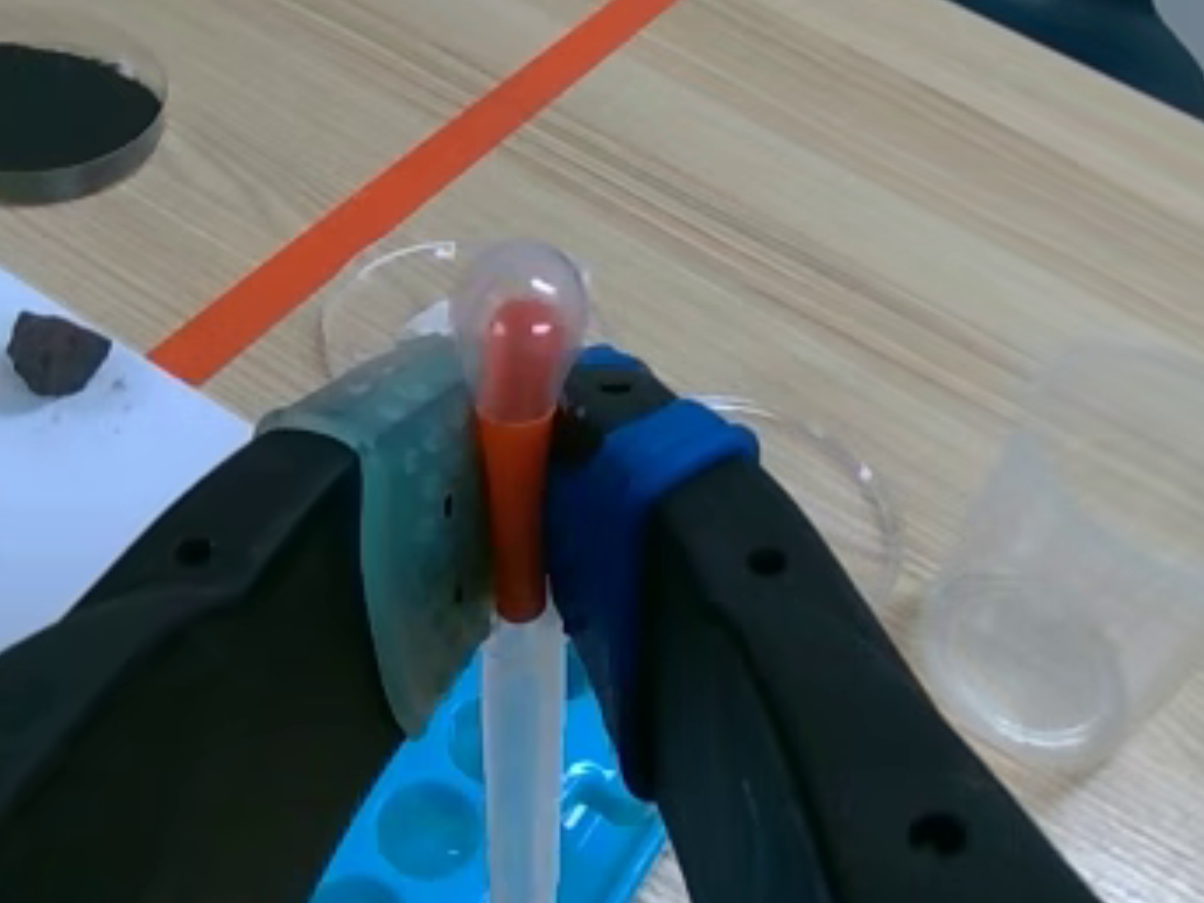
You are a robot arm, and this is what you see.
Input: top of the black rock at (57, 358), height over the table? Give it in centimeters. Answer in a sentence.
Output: Measured up from the table, the highest point of the black rock at (57, 358) is at 1.9 cm.
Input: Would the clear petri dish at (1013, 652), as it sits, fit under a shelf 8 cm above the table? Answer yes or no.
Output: Yes.
